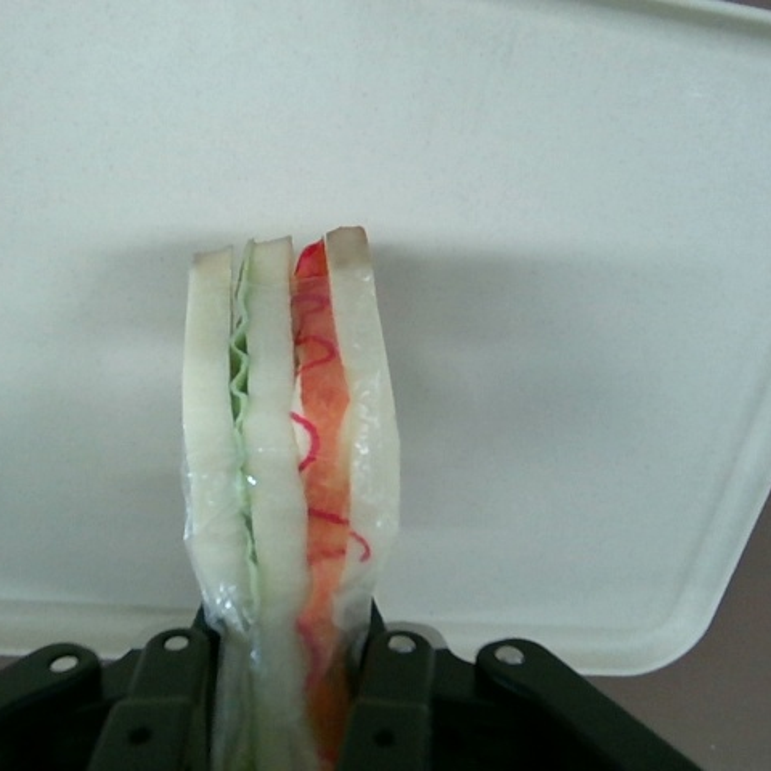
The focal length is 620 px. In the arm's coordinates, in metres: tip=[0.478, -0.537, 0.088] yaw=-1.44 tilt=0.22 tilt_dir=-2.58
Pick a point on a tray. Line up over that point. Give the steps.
Tray: pixel (598, 191)
Where the gripper would land: (290, 457)
Error right in the image ≈ 0.107 m
Error up in the image ≈ 0.095 m
Image right, in the arm's axes = (cos(yaw), sin(yaw)) = (cos(-1.44), sin(-1.44)) = (0.130, -0.991)
Image up, in the arm's axes = (-sin(yaw), cos(yaw)) = (0.991, 0.130)
Move = error right · image right + error up · image up = 0.107 · (0.130, -0.991) + 0.095 · (0.991, 0.130) = (0.108, -0.094) m
New position = tip + move = (0.478, -0.537) + (0.108, -0.094) = (0.586, -0.631) m
Length of the move = √(0.108² + (-0.094)²) = 0.143 m
Lined up to begin with (within 0.02 m)? 0.143 ≥ 0.02, so no
